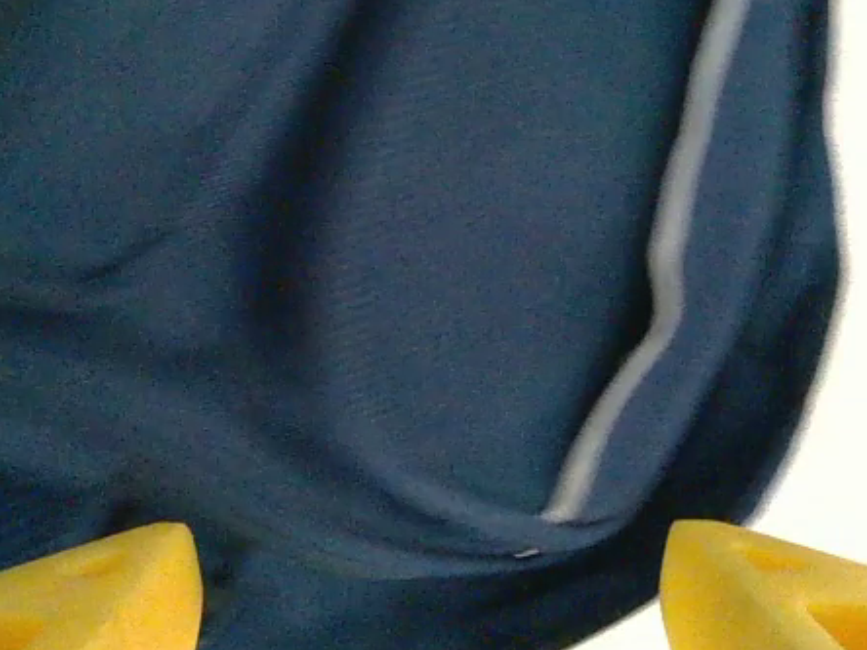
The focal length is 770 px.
In the left-right direction, how far is the dark navy fabric backpack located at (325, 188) from the fingers?
Answer: It's 2.0 centimeters to the left.
How far to go forward till I'm level with the dark navy fabric backpack?
Answer: Approximately 7.2 centimeters.
